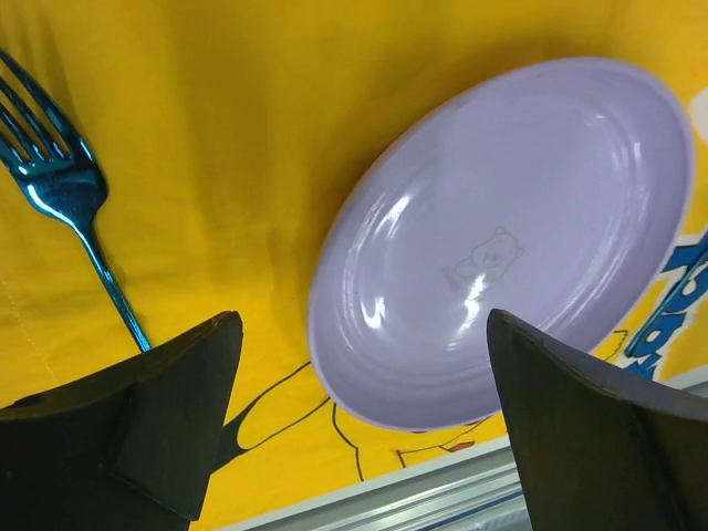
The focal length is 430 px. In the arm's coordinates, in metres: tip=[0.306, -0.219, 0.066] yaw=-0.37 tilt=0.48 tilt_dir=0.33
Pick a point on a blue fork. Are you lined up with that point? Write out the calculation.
Blue fork: at (60, 179)
Where the gripper would land: (335, 276)
Gap right in the picture ≈ -0.084 m
Gap up in the picture ≈ 0.049 m
Picture right, in the arm's axes = (cos(yaw), sin(yaw)) = (cos(-0.37), sin(-0.37)) = (0.932, -0.362)
Picture up, in the arm's axes = (-sin(yaw), cos(yaw)) = (0.362, 0.932)
Move = gap right × picture right + gap up × picture up = -0.084 × (0.932, -0.362) + 0.049 × (0.362, 0.932) = (-0.061, 0.076) m
Goal = tip + move = (0.306, -0.219) + (-0.061, 0.076) = (0.245, -0.143) m
Distance to move = √((-0.061)² + 0.076²) = 0.097 m
Lined up (within 0.02 m)? 0.097 ≥ 0.02, so no
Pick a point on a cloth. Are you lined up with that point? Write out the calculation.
Cloth: at (235, 118)
Where the gripper would land: (335, 276)
Gap right in the picture ≈ -0.028 m
Gap up in the picture ≈ 0.061 m
Picture right, in the arm's axes = (cos(yaw), sin(yaw)) = (cos(-0.37), sin(-0.37)) = (0.932, -0.362)
Picture up, in the arm's axes = (-sin(yaw), cos(yaw)) = (0.362, 0.932)
Move = gap right × picture right + gap up × picture up = -0.028 × (0.932, -0.362) + 0.061 × (0.362, 0.932) = (-0.004, 0.067) m
Goal = tip + move = (0.306, -0.219) + (-0.004, 0.067) = (0.302, -0.152) m
Distance to move = √((-0.004)² + 0.067²) = 0.067 m
Lined up (within 0.02 m)? 0.067 ≥ 0.02, so no
